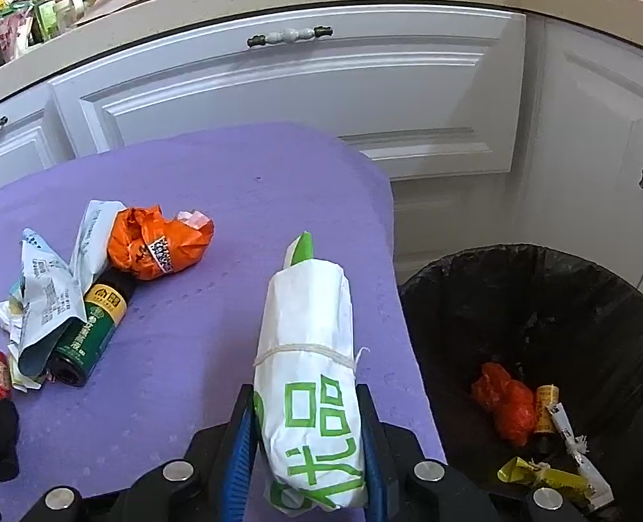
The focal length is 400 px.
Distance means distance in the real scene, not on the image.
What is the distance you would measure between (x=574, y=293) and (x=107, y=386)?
363 mm

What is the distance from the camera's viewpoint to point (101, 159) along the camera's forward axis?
1.237ft

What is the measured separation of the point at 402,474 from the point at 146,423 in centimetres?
11.0

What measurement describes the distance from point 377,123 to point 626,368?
50.5 centimetres

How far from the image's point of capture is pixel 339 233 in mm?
222

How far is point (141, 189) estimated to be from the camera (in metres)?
0.305

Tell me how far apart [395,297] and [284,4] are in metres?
0.523

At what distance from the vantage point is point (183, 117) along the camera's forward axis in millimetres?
563

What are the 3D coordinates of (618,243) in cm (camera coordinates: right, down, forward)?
(42.9, -3.7, 45.3)

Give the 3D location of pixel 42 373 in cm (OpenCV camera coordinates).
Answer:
(-12.7, 4.8, 14.1)

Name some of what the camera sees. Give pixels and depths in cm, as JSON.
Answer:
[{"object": "green bottle", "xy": [94, 335], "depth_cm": 16.1}, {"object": "black-lined trash bin", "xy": [569, 398], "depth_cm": 29.7}, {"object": "purple table", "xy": [209, 194], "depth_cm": 27.9}]

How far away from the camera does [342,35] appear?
516mm

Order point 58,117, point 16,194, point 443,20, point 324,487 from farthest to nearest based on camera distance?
point 58,117 > point 443,20 > point 16,194 > point 324,487

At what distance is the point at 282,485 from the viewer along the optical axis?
0.086 metres

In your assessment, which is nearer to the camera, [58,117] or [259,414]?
[259,414]

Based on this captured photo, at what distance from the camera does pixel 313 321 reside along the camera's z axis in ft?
0.361

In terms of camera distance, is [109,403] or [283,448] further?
[109,403]

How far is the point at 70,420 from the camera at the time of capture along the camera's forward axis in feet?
0.457
